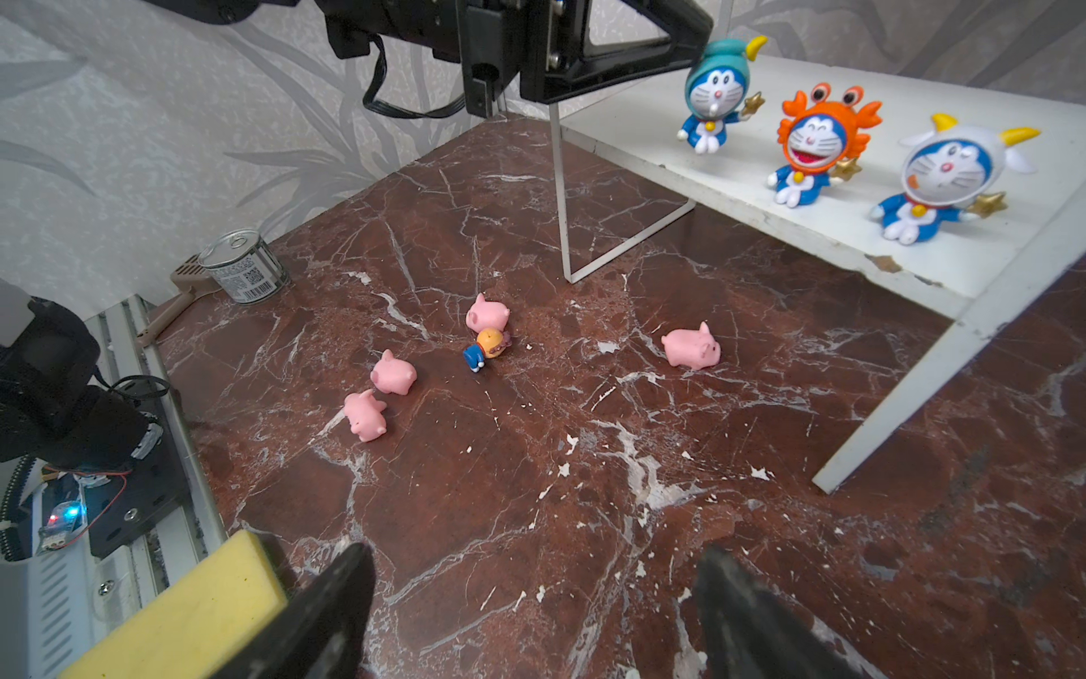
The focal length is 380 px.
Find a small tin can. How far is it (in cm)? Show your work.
Pixel: (243, 267)
Edge pixels: (219, 237), (266, 298)
Apparent span = √((266 − 219)² + (298 − 237)²) = 77 px
Actual span ≈ 9.7 cm
Depth = focal length × actual span / apparent span = 380 × 9.7 / 77 = 47.9 cm
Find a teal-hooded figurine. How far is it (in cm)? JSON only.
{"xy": [719, 89], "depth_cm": 18.1}
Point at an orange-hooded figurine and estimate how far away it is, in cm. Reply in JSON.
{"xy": [814, 137], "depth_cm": 18.0}
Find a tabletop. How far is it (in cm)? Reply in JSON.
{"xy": [529, 470], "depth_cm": 30.9}
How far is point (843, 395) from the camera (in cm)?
30.8
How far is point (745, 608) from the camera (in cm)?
7.1
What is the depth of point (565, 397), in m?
0.346
